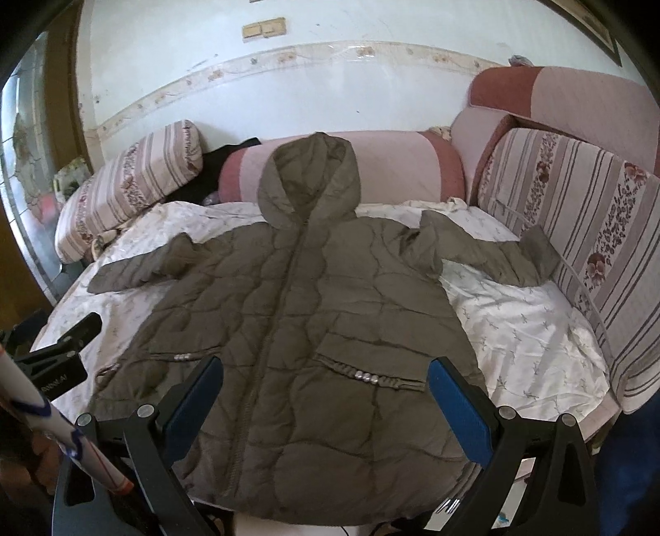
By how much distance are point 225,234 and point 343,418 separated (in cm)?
52.9

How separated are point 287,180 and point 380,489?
27.06 inches

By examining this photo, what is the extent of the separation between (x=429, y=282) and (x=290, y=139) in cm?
73.9

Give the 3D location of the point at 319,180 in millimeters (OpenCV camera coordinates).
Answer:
(-18, -290, 666)

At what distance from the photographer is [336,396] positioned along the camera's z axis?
0.261m

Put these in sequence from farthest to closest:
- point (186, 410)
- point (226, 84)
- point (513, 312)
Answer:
point (226, 84), point (513, 312), point (186, 410)

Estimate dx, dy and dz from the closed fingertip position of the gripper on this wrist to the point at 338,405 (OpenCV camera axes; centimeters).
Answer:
(1.1, 9.4, 12.1)

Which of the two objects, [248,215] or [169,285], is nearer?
[169,285]

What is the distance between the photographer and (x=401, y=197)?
0.715 m

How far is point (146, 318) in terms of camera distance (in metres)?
0.374

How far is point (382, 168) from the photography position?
0.687m

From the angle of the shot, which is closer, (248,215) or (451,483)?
(451,483)

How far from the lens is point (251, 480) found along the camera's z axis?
0.603 ft

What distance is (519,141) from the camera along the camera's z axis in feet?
1.514

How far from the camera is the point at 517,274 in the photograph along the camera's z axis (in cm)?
41.2

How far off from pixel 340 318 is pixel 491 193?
624mm

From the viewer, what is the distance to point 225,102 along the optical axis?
2.532 feet

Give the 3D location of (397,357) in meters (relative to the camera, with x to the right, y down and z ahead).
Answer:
(0.086, 0.088, 0.290)

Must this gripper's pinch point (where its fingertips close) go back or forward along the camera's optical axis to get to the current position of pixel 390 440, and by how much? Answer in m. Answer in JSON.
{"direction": "forward", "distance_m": 0.087}

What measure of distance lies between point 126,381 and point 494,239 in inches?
31.88

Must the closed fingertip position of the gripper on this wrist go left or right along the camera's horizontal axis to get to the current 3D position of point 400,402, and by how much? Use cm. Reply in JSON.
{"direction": "right", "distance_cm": 8.0}

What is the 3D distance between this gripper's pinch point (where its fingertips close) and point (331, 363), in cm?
17.8

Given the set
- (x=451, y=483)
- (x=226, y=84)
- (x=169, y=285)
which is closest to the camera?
(x=451, y=483)

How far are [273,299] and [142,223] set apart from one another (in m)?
0.689

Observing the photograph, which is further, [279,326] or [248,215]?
[248,215]

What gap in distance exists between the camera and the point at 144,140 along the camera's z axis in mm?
705

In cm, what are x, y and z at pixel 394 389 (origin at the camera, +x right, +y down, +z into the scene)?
(7.7, 11.7, 26.0)
